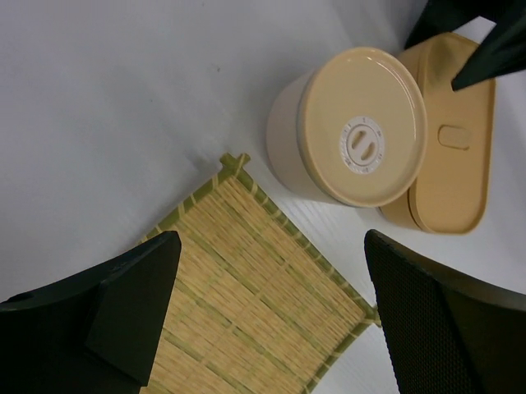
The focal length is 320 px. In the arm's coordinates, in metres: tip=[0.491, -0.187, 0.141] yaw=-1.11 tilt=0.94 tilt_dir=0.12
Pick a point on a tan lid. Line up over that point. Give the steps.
Tan lid: at (362, 126)
Where the gripper would land: (213, 222)
Offset right in the image ≈ 0.096 m
Offset up in the image ≈ 0.070 m
Image right, in the arm's axes = (cos(yaw), sin(yaw)) = (cos(-1.11), sin(-1.11)) = (0.445, -0.896)
Image up, in the arm's axes = (-sin(yaw), cos(yaw)) = (0.896, 0.445)
Move = offset right · image right + offset up · image up = 0.096 · (0.445, -0.896) + 0.070 · (0.896, 0.445) = (0.105, -0.055) m
Target = tip + move = (0.491, -0.187) + (0.105, -0.055) = (0.596, -0.242) m
Distance to move = √(0.105² + (-0.055)²) = 0.119 m
Already lined up (within 0.02 m)? 0.119 ≥ 0.02, so no
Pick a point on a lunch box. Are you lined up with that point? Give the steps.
Lunch box: at (454, 156)
Where the gripper would land: (213, 222)
Offset right in the image ≈ 0.224 m
Offset up in the image ≈ 0.056 m
Image right, in the arm's axes = (cos(yaw), sin(yaw)) = (cos(-1.11), sin(-1.11)) = (0.445, -0.896)
Image up, in the arm's axes = (-sin(yaw), cos(yaw)) = (0.896, 0.445)
Move = offset right · image right + offset up · image up = 0.224 · (0.445, -0.896) + 0.056 · (0.896, 0.445) = (0.150, -0.176) m
Target = tip + move = (0.491, -0.187) + (0.150, -0.176) = (0.641, -0.363) m
Distance to move = √(0.150² + (-0.176)²) = 0.231 m
Lined up (within 0.02 m)? 0.231 ≥ 0.02, so no
